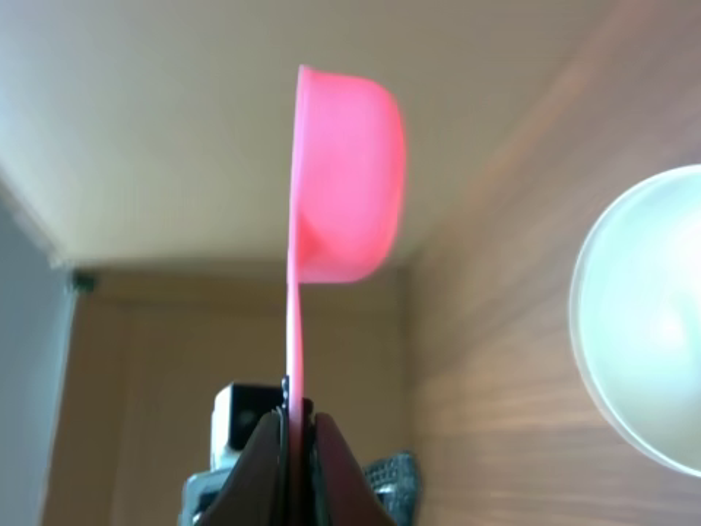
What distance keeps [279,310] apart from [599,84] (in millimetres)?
741

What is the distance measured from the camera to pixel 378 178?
0.112 m

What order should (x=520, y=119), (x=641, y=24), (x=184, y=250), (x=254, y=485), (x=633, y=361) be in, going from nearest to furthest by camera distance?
(x=254, y=485), (x=633, y=361), (x=641, y=24), (x=520, y=119), (x=184, y=250)

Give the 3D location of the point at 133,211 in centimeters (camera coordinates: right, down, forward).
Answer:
(-39.2, -9.4, 81.7)

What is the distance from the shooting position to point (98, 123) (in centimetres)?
59.8

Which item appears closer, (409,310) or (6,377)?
(409,310)

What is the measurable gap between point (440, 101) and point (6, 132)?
0.585 metres

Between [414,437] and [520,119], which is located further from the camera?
[414,437]

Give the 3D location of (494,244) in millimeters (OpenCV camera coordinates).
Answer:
(205, -26, 712)

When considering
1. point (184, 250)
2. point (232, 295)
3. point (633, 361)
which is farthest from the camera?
point (232, 295)

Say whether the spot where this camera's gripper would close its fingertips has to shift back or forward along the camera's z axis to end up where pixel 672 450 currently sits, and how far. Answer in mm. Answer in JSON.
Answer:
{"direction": "forward", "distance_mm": 197}

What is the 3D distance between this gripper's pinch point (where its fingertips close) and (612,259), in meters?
0.322

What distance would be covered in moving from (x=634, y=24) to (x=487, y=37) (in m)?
0.131

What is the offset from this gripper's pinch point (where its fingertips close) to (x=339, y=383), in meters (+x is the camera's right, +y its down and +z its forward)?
(-0.016, 0.225, 0.932)

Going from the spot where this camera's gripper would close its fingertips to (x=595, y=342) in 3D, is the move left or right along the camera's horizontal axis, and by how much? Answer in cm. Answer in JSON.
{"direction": "right", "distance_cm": 18.3}

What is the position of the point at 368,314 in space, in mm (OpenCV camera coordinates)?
(38, 117, 1085)

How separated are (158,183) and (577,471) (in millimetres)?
683

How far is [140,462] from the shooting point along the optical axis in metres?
0.921

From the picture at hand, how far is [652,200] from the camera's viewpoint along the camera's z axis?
31.3cm

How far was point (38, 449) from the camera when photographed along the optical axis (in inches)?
76.79

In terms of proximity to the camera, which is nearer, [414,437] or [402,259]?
[414,437]

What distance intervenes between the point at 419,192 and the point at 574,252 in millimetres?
324

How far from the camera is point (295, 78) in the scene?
1.809ft

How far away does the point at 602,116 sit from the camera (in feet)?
1.658

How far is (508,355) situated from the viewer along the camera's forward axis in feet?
2.152

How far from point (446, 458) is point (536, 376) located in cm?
32.2

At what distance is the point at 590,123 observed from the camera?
521mm
